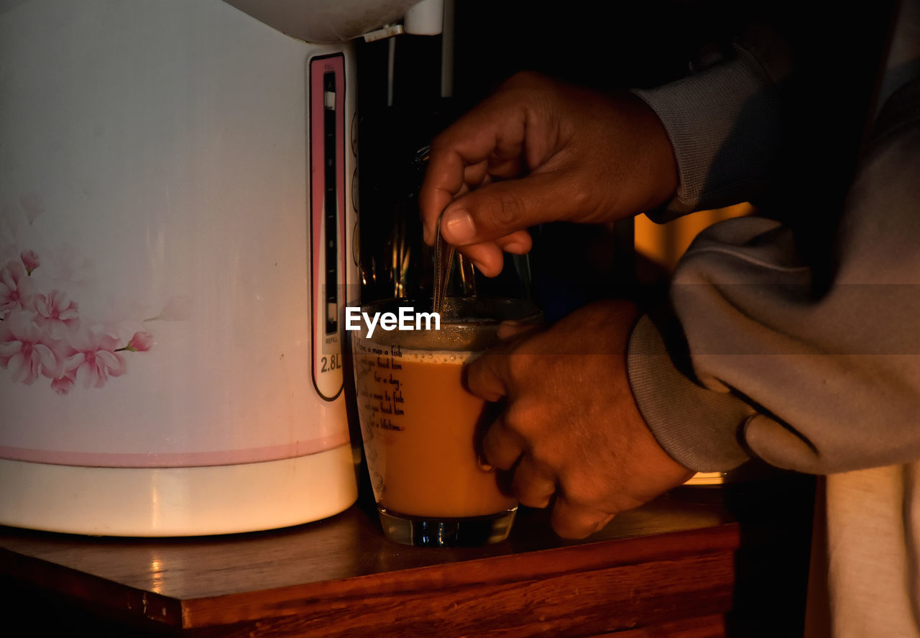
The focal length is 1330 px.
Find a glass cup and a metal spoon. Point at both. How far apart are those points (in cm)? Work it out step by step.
Glass cup: at (431, 421), depth ≈ 60.8 cm
Metal spoon: at (442, 270), depth ≈ 62.5 cm
Difference in the image plane ≈ 7.0 cm
Depth difference = 62.5 - 60.8 = 1.7 cm
Straight-line distance = sqrt(difference in the image plane^2 + depth difference^2) = sqrt(7.0^2 + 1.7^2) = 7.2 cm
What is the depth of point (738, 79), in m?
0.712
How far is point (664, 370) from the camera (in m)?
0.557
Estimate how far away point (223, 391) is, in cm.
61.3
